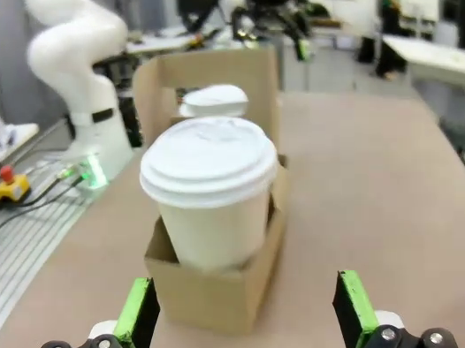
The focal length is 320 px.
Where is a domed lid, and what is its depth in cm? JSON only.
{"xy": [214, 161], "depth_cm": 18.3}
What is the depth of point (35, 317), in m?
0.297
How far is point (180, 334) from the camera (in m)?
0.280
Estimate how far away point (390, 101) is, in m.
0.701
